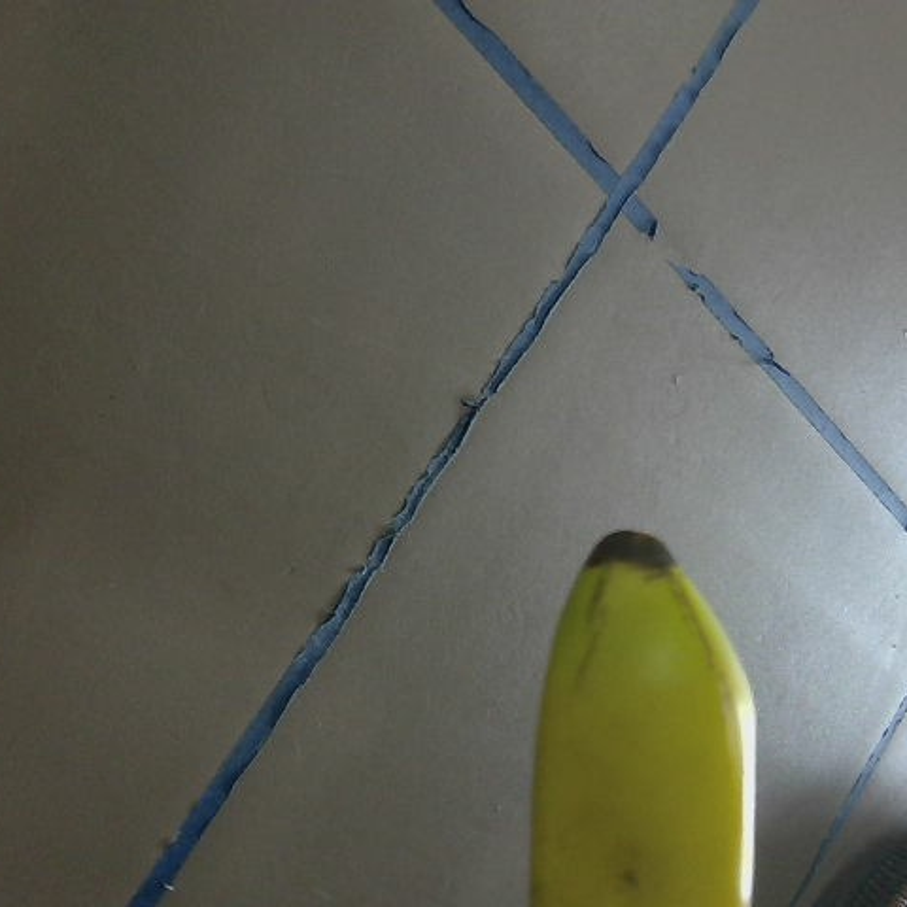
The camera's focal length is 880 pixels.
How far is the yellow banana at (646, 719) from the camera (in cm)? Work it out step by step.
True span: about 3.2 cm
Opposite edges: (542, 718), (755, 722)
Apparent span = sqrt((755 - 542)^2 + (722 - 718)^2) = 213 px
Distance from the camera = focal length * true span / apparent span = 880 * 3.2 / 213 = 13.2 cm
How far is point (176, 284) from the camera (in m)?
0.288
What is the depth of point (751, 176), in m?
0.408
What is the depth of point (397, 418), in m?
0.341
